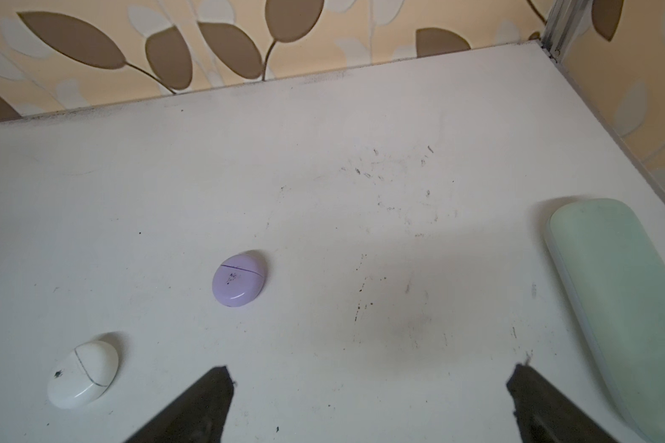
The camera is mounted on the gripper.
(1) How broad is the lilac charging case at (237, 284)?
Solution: around 4.9 cm
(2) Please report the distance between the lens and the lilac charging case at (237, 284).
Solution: around 27.3 cm
